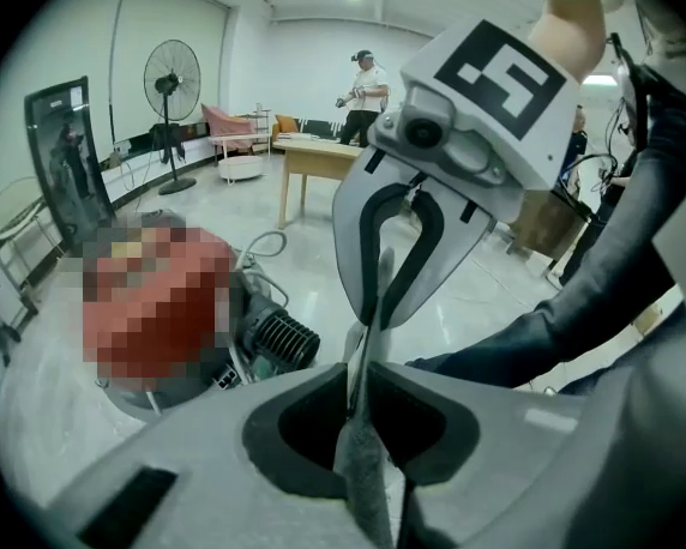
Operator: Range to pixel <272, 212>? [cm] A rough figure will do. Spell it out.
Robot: one hundred nineteen centimetres
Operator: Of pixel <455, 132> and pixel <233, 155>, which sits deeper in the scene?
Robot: pixel <233, 155>
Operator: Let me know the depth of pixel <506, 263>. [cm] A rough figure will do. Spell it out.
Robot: one hundred eighteen centimetres
